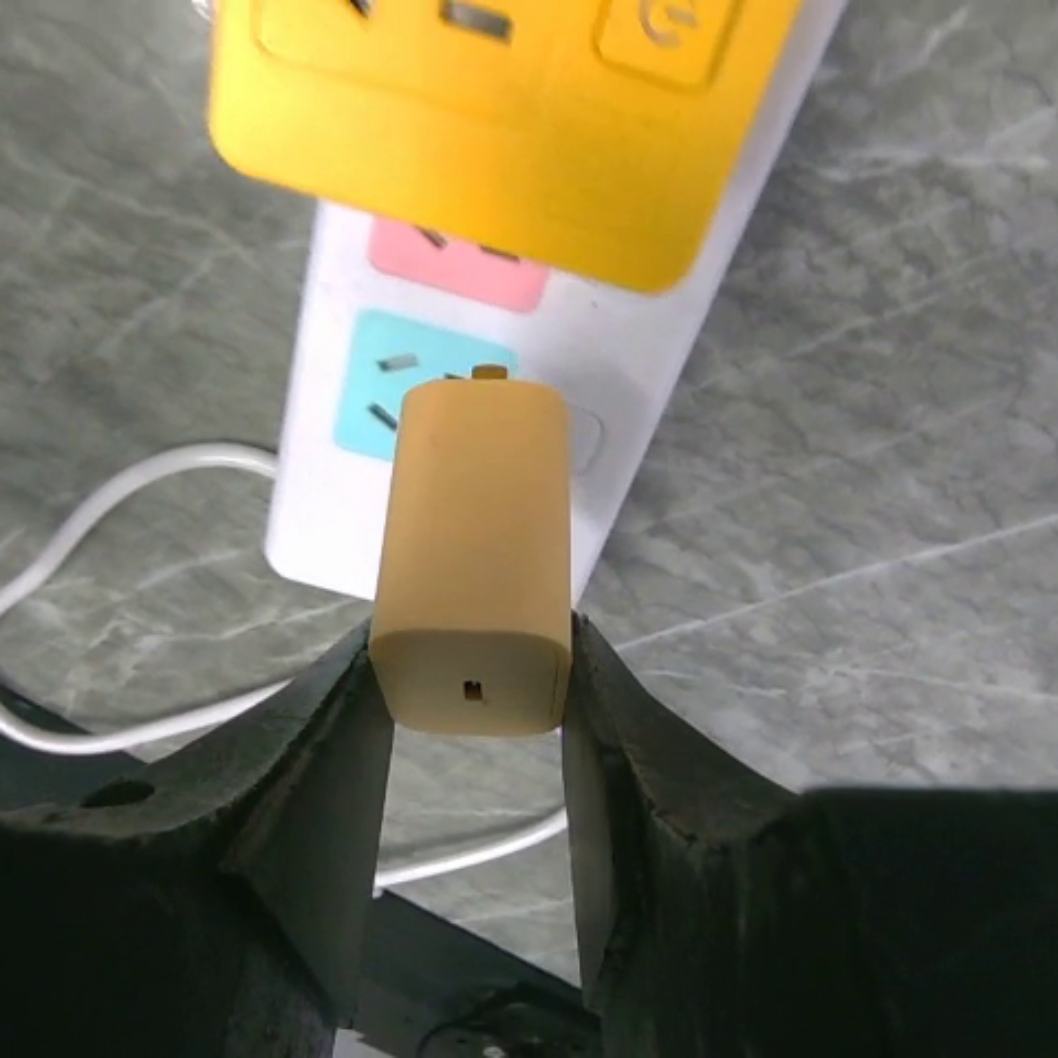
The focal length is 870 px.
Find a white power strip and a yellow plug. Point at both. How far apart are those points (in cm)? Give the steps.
White power strip: pixel (411, 307), depth: about 17.3 cm
Yellow plug: pixel (470, 638), depth: about 11.5 cm
Gap in the image plane: about 6.0 cm
Depth gap = 17.3 - 11.5 = 5.8 cm
Straight-line distance = sqrt(gap in the image plane^2 + depth gap^2) = sqrt(6.0^2 + 5.8^2) = 8.3 cm
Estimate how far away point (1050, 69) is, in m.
0.167
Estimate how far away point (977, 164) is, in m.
0.179
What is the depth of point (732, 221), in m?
0.160
